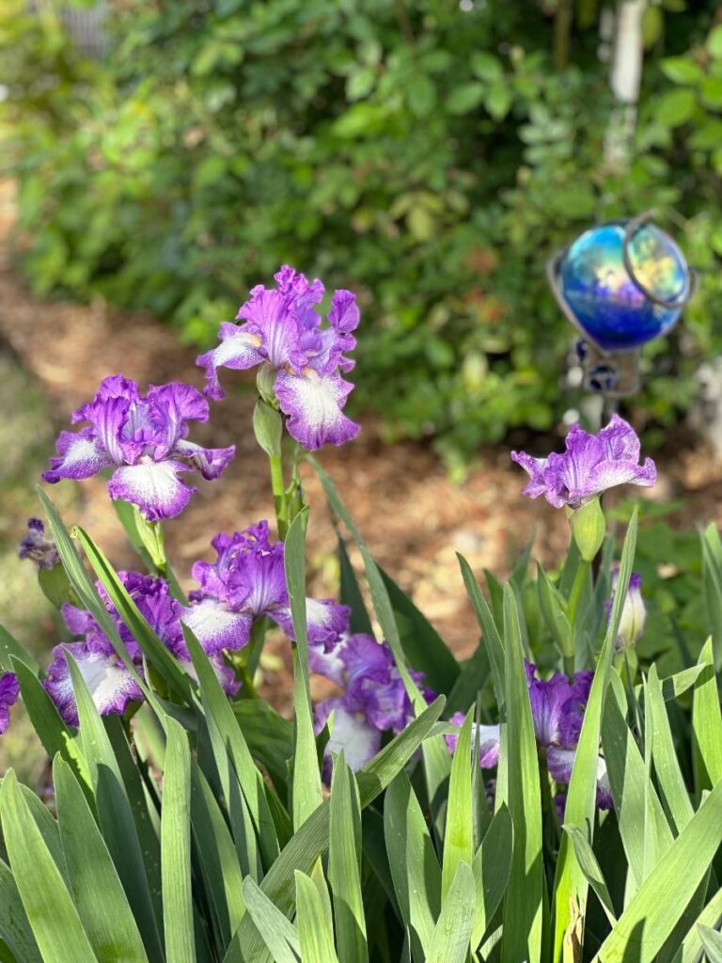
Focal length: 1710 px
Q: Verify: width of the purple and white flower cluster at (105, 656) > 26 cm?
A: no
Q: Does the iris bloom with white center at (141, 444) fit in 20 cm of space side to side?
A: yes
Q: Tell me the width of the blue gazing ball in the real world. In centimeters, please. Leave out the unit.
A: 13.3
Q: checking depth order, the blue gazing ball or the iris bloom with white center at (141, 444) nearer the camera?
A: iris bloom with white center
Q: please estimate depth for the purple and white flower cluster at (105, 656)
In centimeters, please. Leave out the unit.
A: 119.1
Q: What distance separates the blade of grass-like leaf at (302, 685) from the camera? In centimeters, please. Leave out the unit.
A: 110.9
